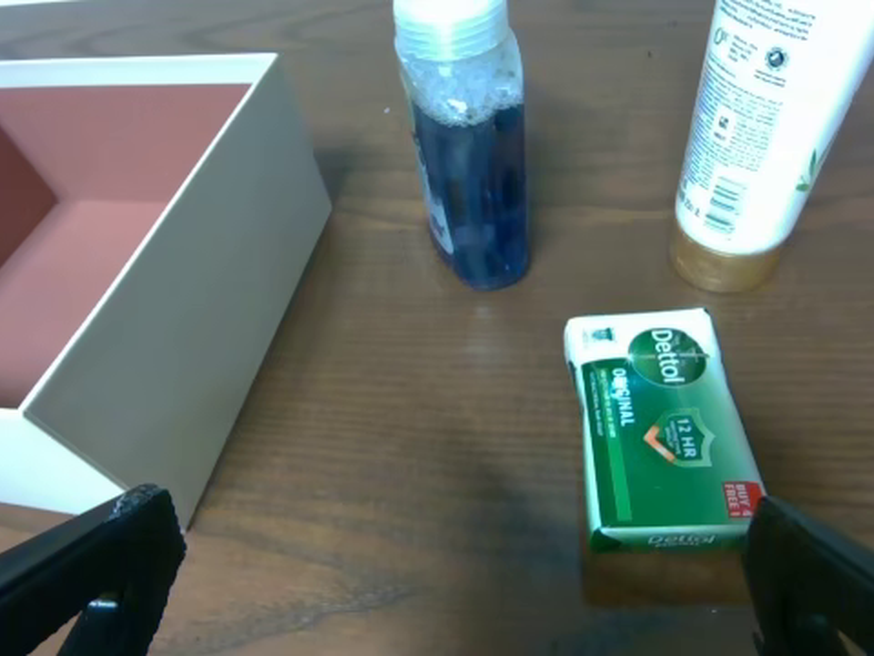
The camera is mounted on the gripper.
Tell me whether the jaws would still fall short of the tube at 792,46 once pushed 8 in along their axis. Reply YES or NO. NO.
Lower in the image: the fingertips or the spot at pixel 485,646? The spot at pixel 485,646.
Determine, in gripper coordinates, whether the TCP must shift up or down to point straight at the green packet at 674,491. Down.
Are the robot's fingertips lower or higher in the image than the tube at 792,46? Lower.
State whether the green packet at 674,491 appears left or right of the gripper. Right.
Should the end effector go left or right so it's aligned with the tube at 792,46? Right.
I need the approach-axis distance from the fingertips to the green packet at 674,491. ~69 mm.
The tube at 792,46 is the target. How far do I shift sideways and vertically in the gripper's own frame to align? Right by 104 mm / up by 74 mm.
